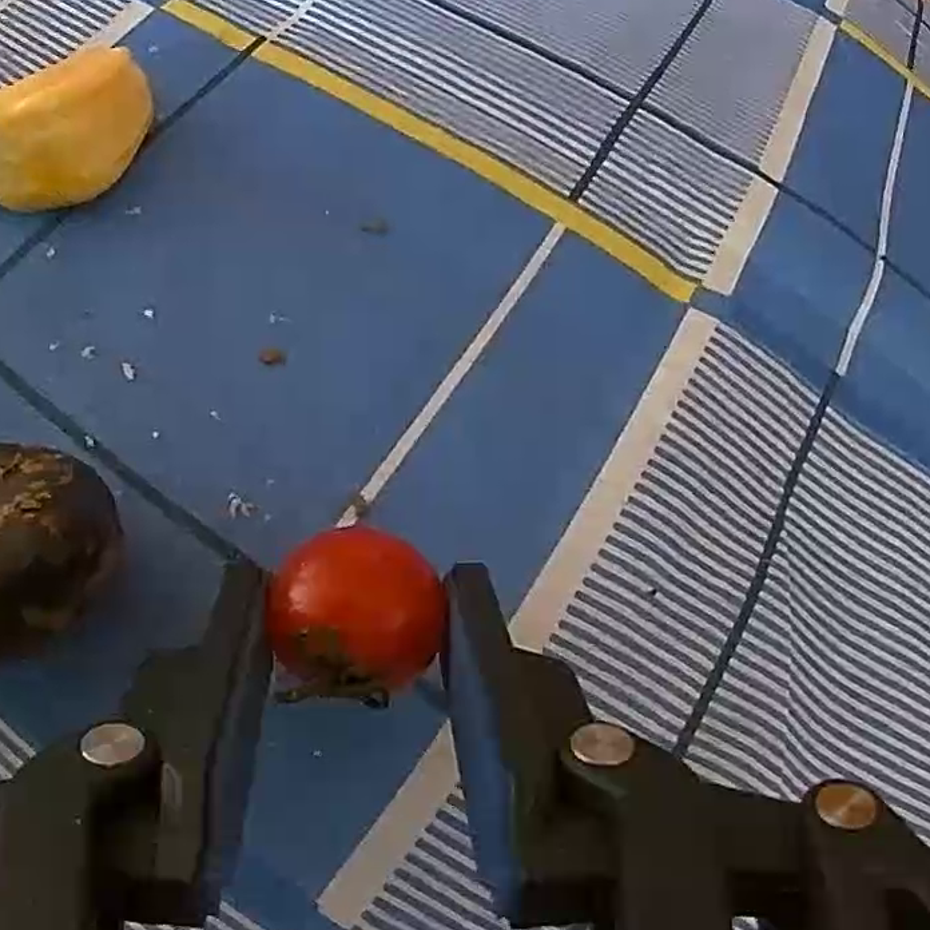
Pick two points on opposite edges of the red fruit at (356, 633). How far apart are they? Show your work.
True size ≈ 2.5 cm
Opposite edges: (356, 525), (356, 698)
Size in pixels = 698 − 525 = 173 px
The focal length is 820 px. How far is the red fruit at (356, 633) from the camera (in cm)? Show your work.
Depth = focal length × true size ÷ size in pixels = 820 × 2.5 ÷ 173 = 11.8 cm
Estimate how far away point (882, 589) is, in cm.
15.0
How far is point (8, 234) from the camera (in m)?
0.178
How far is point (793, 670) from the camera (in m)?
0.140
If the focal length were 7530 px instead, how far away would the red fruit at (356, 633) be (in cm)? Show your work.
Depth = focal length × true size ÷ size in pixels = 7530 × 2.5 ÷ 173 = 108.8 cm
